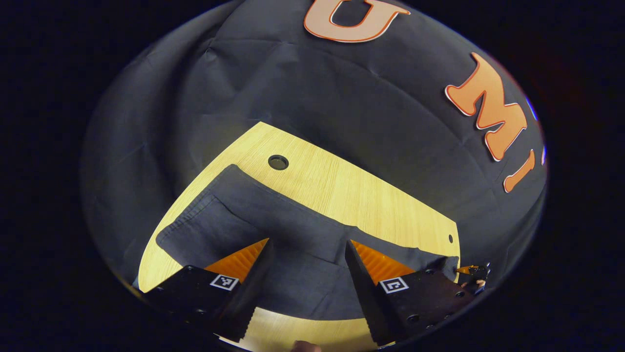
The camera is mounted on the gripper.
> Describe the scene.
A wide-angle view shows a light wooden table with a dark piece of fabric lying on it. Two orange gripper fingers with black-and-white square markers reach in from the bottom. Behind the table is black cloth with large orange letters on it.
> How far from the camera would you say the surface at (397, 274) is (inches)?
approx. 3.1in
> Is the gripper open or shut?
Open
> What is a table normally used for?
It gives a flat, raised surface for putting things on or working at.
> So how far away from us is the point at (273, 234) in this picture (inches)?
approx. 11.0in
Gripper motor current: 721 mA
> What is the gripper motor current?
721 mA
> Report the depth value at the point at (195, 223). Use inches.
approx. 8.7in
